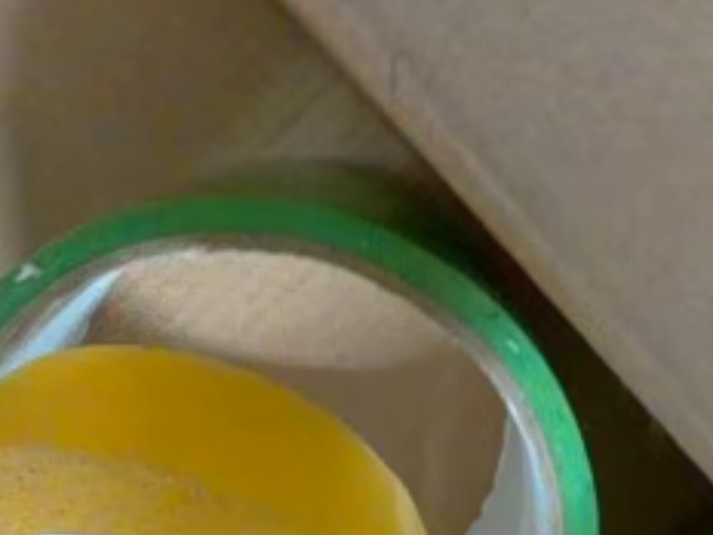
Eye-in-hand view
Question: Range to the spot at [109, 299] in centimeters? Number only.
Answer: 16.9

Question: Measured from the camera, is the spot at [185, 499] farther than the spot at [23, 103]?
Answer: Nope

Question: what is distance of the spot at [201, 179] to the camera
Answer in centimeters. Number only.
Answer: 16.7

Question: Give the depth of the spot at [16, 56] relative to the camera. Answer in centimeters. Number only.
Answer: 16.5

